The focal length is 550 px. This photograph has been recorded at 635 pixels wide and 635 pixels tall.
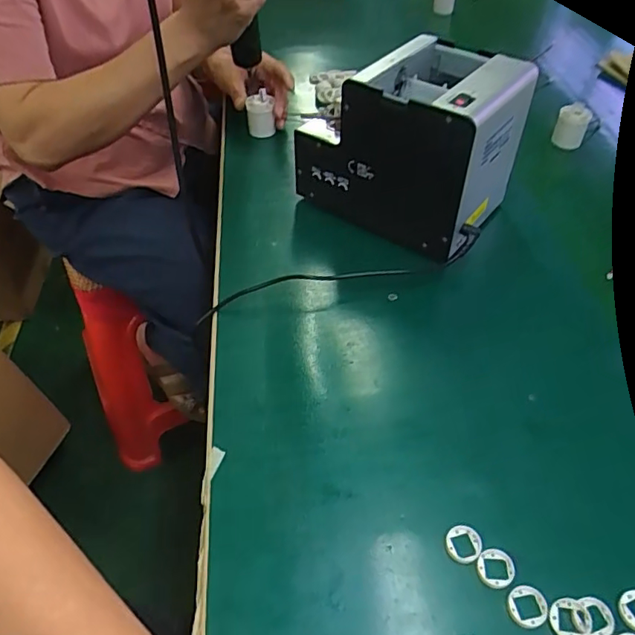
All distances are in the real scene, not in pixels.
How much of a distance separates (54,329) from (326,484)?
1.231 metres

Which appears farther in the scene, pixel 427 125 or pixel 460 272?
pixel 460 272

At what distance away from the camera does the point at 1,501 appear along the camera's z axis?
0.322m

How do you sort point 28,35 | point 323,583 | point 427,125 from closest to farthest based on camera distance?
point 323,583 < point 427,125 < point 28,35

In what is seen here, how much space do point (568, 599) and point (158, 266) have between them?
1.952ft

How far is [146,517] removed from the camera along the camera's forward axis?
112.7 centimetres

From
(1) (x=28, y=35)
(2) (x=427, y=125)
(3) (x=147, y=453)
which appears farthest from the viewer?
(3) (x=147, y=453)

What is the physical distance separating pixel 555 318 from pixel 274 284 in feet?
0.840

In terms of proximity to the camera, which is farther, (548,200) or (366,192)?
(548,200)

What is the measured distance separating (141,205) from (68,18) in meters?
0.241

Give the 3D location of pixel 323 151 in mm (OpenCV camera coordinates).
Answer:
(5, -164, 540)

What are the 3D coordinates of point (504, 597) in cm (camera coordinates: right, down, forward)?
(11.0, 16.5, 32.3)

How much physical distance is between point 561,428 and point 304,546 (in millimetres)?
209

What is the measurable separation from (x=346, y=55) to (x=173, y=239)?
44.8 centimetres

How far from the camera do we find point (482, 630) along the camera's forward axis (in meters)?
0.311

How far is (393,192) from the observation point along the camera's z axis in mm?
512

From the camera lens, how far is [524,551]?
0.342 m

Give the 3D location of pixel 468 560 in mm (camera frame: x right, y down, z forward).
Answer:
(92, 149, 337)

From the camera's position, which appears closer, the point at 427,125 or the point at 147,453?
the point at 427,125

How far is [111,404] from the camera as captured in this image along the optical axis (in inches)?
41.58

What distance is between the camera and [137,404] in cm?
105.2

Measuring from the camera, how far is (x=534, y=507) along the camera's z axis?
36.4cm

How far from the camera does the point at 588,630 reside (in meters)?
0.308
